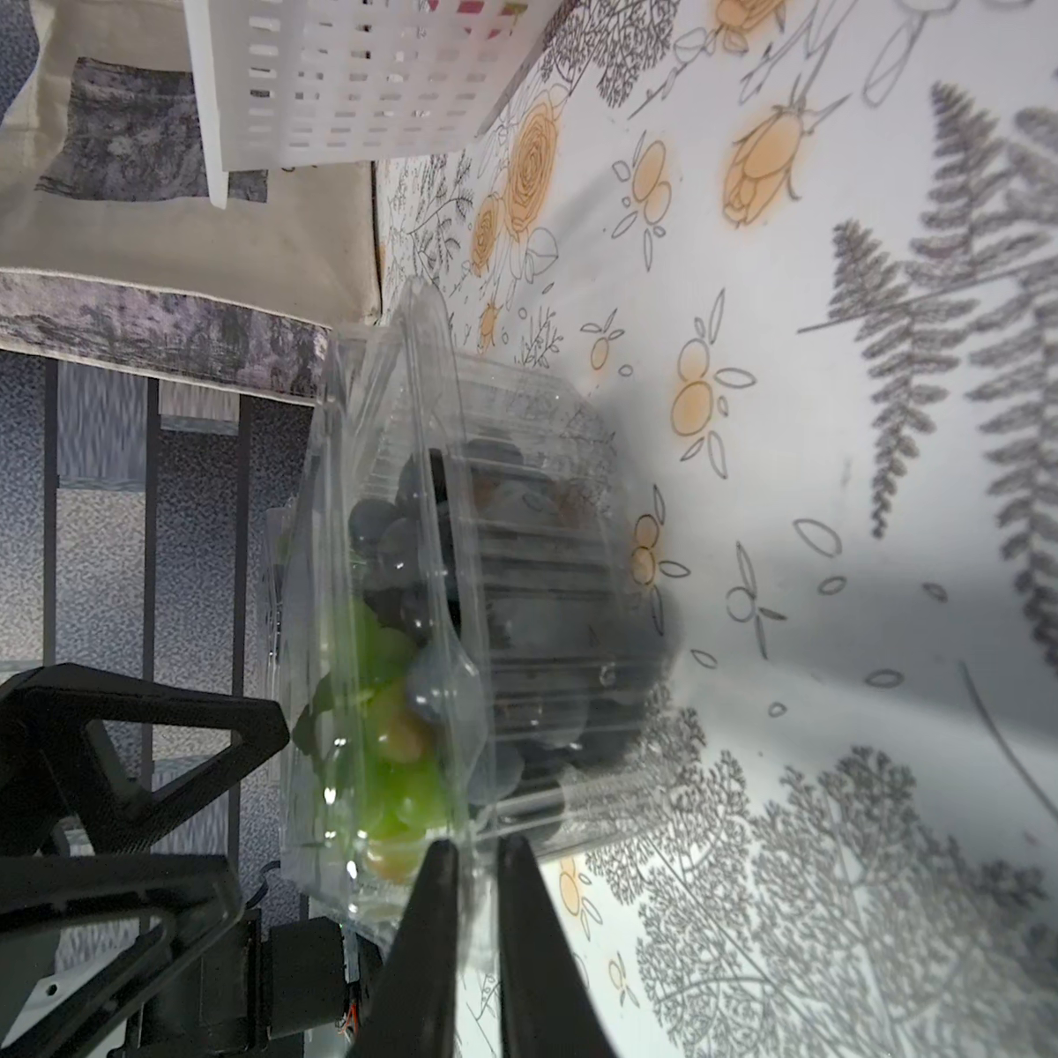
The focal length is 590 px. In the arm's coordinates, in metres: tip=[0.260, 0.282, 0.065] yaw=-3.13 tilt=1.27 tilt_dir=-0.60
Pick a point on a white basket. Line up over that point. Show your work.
White basket: pixel (330, 82)
Going straight down, the gripper lands at: (746, 829)
Gap right in the picture ≈ -0.087 m
Gap up in the picture ≈ 0.197 m
Picture right, in the arm's axes = (cos(yaw), sin(yaw)) = (cos(-3.13), sin(-3.13)) = (-1.000, -0.012)
Picture up, in the arm's axes = (-sin(yaw), cos(yaw)) = (0.012, -1.000)
Move = gap right × picture right + gap up × picture up = -0.087 × (-1.000, -0.012) + 0.197 × (0.012, -1.000) = (0.089, -0.196) m
Goal = tip + move = (0.260, 0.282) + (0.089, -0.196) = (0.349, 0.086) m
Distance to move = √(0.089² + (-0.196)²) = 0.215 m
Lined up already (within 0.02 m)? 0.215 ≥ 0.02, so no
